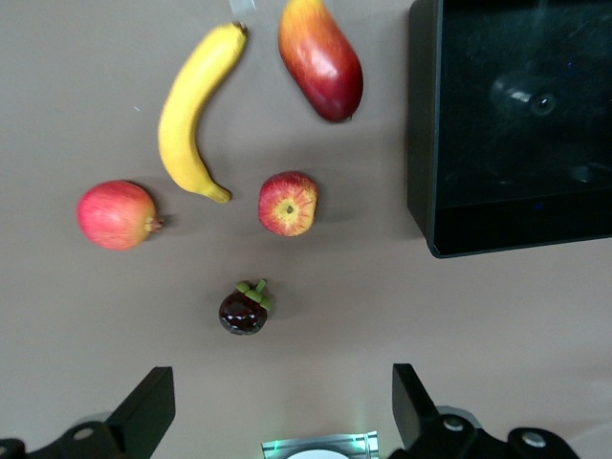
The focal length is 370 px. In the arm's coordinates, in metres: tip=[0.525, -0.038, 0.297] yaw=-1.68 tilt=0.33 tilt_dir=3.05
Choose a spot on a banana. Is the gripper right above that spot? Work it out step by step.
Banana: pixel (217, 53)
Where the gripper would land: (296, 197)
Offset right in the picture ~ -0.073 m
Offset up in the picture ~ 0.140 m
Picture right, in the arm's axes = (cos(yaw), sin(yaw)) = (cos(-1.68), sin(-1.68)) = (-0.109, -0.994)
Picture up, in the arm's axes = (-sin(yaw), cos(yaw)) = (0.994, -0.109)
Move = offset right * picture right + offset up * picture up = -0.073 * (-0.109, -0.994) + 0.140 * (0.994, -0.109) = (0.147, 0.057) m
Goal = tip + move = (0.525, -0.038) + (0.147, 0.057) = (0.672, 0.019) m
Length of the move = sqrt(0.147**2 + 0.057**2) = 0.158 m
Lined up (within 0.02 m)? 0.158 >= 0.02, so no
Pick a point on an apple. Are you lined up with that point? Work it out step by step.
Apple: pixel (288, 195)
Where the gripper would land: (296, 197)
Offset right in the picture ~ -0.008 m
Offset up in the picture ~ 0.002 m
Picture right, in the arm's axes = (cos(yaw), sin(yaw)) = (cos(-1.68), sin(-1.68)) = (-0.109, -0.994)
Picture up, in the arm's axes = (-sin(yaw), cos(yaw)) = (0.994, -0.109)
Move = offset right * picture right + offset up * picture up = -0.008 * (-0.109, -0.994) + 0.002 * (0.994, -0.109) = (0.003, 0.008) m
Goal = tip + move = (0.525, -0.038) + (0.003, 0.008) = (0.528, -0.030) m
Length of the move = sqrt(0.003**2 + 0.008**2) = 0.009 m
Lined up (within 0.02 m)? 0.009 < 0.02, so yes
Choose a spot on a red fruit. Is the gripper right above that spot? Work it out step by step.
Red fruit: pixel (116, 212)
Where the gripper would land: (296, 197)
Offset right in the picture ~ -0.192 m
Offset up in the picture ~ -0.011 m
Picture right, in the arm's axes = (cos(yaw), sin(yaw)) = (cos(-1.68), sin(-1.68)) = (-0.109, -0.994)
Picture up, in the arm's axes = (-sin(yaw), cos(yaw)) = (0.994, -0.109)
Move = offset right * picture right + offset up * picture up = -0.192 * (-0.109, -0.994) + (-0.011) * (0.994, -0.109) = (0.010, 0.192) m
Goal = tip + move = (0.525, -0.038) + (0.010, 0.192) = (0.535, 0.154) m
Length of the move = sqrt(0.010**2 + 0.192**2) = 0.192 m
Lined up (within 0.02 m)? 0.192 >= 0.02, so no
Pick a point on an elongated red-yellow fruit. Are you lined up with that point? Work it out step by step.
Elongated red-yellow fruit: pixel (319, 57)
Where the gripper would land: (296, 197)
Offset right in the picture ~ 0.026 m
Offset up in the picture ~ 0.134 m
Picture right, in the arm's axes = (cos(yaw), sin(yaw)) = (cos(-1.68), sin(-1.68)) = (-0.109, -0.994)
Picture up, in the arm's axes = (-sin(yaw), cos(yaw)) = (0.994, -0.109)
Move = offset right * picture right + offset up * picture up = 0.026 * (-0.109, -0.994) + 0.134 * (0.994, -0.109) = (0.130, -0.040) m
Goal = tip + move = (0.525, -0.038) + (0.130, -0.040) = (0.655, -0.078) m
Length of the move = sqrt(0.130**2 + (-0.040)**2) = 0.136 m
Lined up (within 0.02 m)? 0.136 >= 0.02, so no
